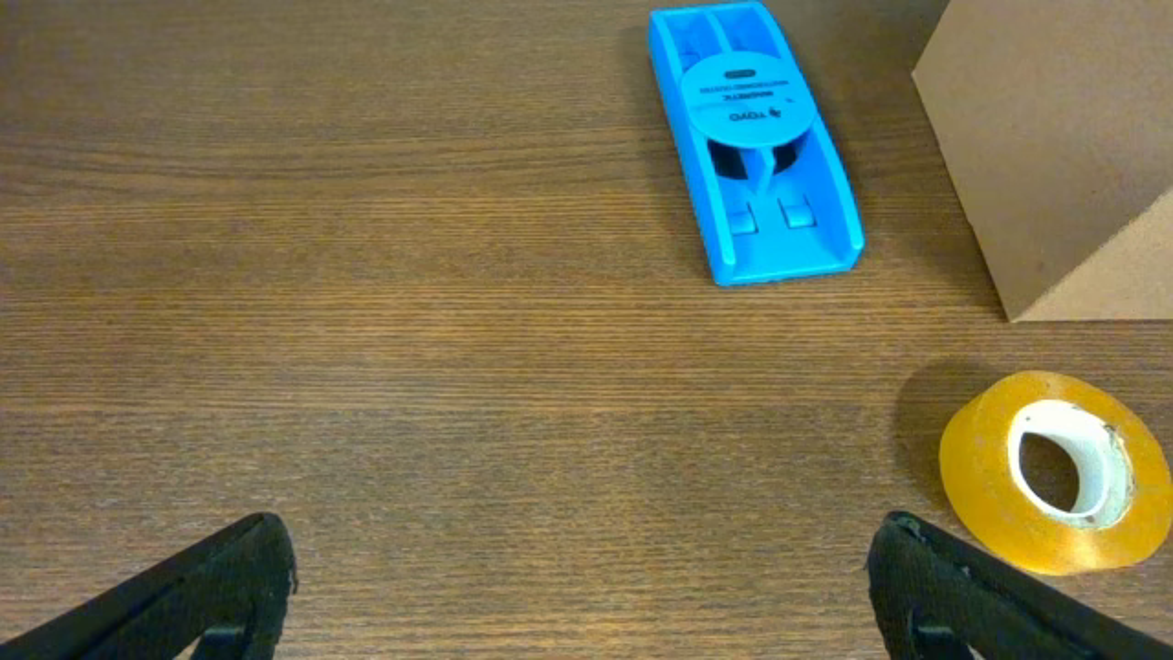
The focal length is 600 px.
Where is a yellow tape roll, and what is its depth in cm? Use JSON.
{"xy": [1106, 534], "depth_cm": 15.9}
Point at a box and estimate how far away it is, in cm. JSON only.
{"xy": [1045, 74], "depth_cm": 19.5}
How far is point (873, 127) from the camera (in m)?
0.259
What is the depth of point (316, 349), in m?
0.216
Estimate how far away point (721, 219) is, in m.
0.210
